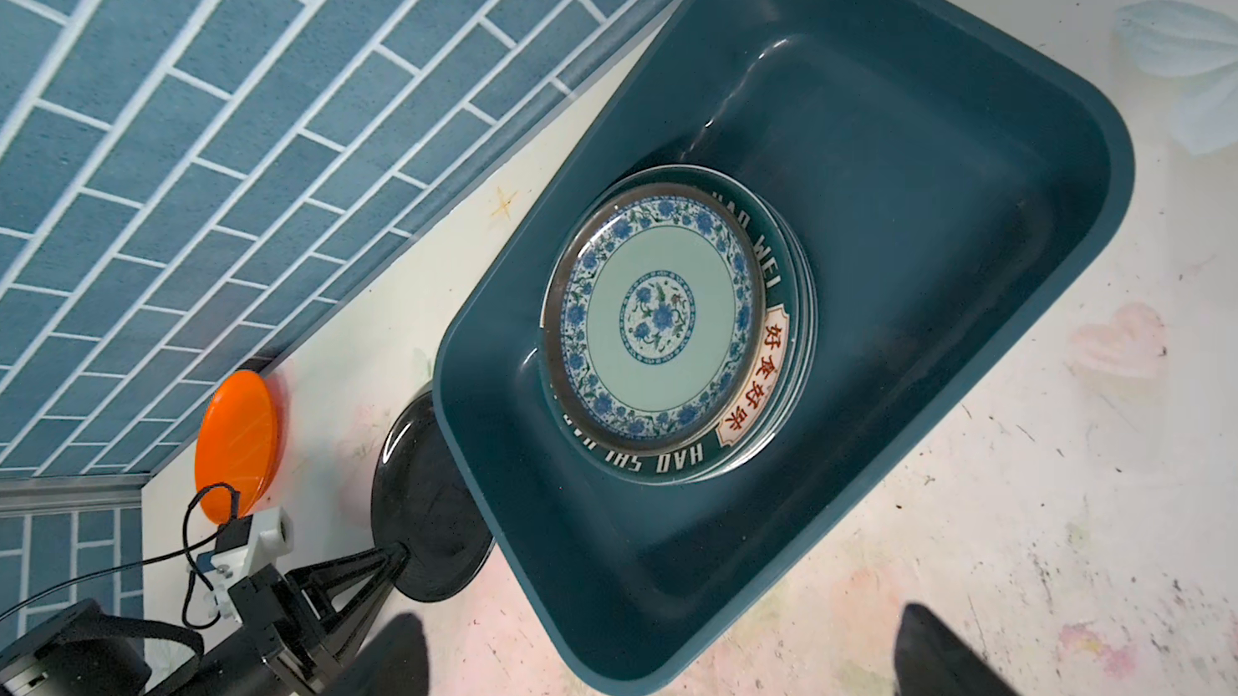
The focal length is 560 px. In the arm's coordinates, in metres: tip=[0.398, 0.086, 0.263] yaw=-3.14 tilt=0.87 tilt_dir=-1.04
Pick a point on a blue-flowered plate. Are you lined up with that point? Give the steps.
Blue-flowered plate: at (657, 297)
Spot straight below the gripper: (884, 523)
Gap right in the image: about -0.111 m
Gap up in the image: about 0.121 m
Image right, in the arm's axes = (cos(yaw), sin(yaw)) = (cos(-3.14), sin(-3.14)) = (-1.000, -0.002)
Image up, in the arm's axes = (-sin(yaw), cos(yaw)) = (0.002, -1.000)
Move = gap right * image right + gap up * image up = -0.111 * (-1.000, -0.002) + 0.121 * (0.002, -1.000) = (0.111, -0.121) m
Goal = tip + move = (0.398, 0.086) + (0.111, -0.121) = (0.509, -0.035) m
Length of the move = sqrt(0.111^2 + (-0.121)^2) = 0.164 m
Lined up (within 0.02 m)? 0.164 >= 0.02, so no
